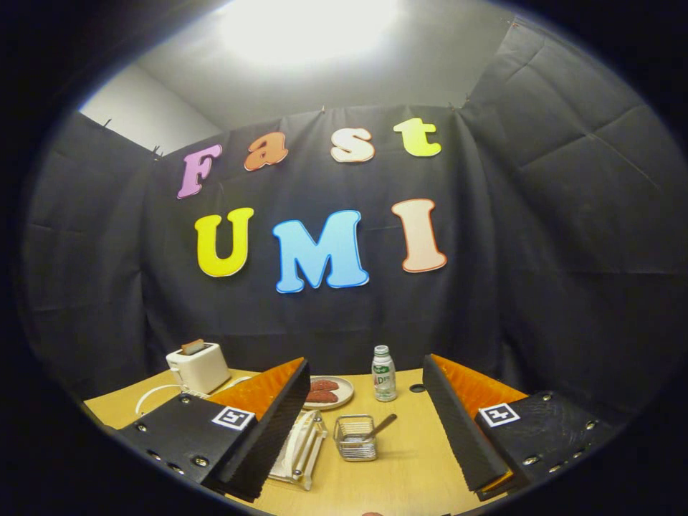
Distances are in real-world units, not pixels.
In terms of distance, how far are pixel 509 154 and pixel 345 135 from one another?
2.322 feet

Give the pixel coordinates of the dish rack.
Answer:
[298, 448]

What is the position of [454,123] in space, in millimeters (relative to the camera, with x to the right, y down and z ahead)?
(505, -754, 859)

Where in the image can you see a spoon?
(380,426)

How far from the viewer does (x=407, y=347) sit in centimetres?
74.6

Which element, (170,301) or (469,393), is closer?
(469,393)

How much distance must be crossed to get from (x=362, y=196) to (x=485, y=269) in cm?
57.2

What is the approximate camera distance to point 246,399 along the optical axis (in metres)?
0.08

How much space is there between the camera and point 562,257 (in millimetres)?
451

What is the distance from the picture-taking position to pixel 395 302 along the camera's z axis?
0.78 meters

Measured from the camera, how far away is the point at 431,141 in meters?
0.88

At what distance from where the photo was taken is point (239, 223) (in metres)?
0.89

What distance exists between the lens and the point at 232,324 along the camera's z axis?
817 millimetres

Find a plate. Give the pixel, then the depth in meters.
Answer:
(345,393), 0.564 meters

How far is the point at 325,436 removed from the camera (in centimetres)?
36.1

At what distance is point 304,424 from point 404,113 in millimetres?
1384

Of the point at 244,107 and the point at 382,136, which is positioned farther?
the point at 244,107

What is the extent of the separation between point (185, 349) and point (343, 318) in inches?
22.23

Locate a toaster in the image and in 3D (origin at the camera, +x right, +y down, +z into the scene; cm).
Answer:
(198, 365), at (-45.5, 36.3, 54.2)

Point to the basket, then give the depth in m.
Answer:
[355, 438], 0.322 m

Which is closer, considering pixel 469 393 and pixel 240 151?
pixel 469 393

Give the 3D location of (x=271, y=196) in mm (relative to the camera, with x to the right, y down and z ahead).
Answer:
(-303, -289, 907)
